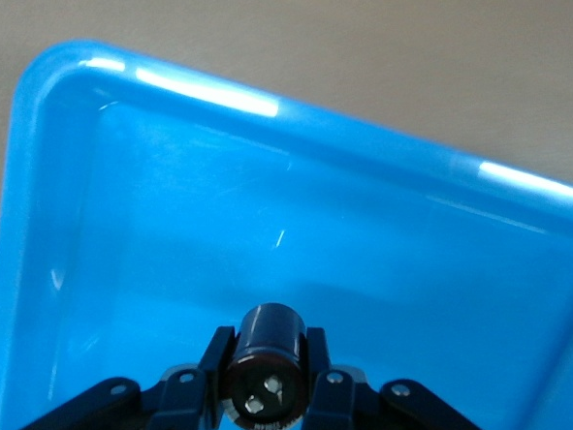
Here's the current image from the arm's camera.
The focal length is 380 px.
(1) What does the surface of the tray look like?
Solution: It is smooth and glossy, with bright reflections and a few faint pale marks.
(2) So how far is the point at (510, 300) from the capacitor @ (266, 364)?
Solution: approx. 5.9 inches
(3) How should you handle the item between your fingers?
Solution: Grip its sides gently; don't bend the terminals
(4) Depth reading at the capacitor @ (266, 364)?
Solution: approx. 5.2 inches
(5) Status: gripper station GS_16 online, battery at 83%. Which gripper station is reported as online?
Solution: The gripper station reported as online is GS_16.
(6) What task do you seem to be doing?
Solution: Moving a capacitor over a blue tray
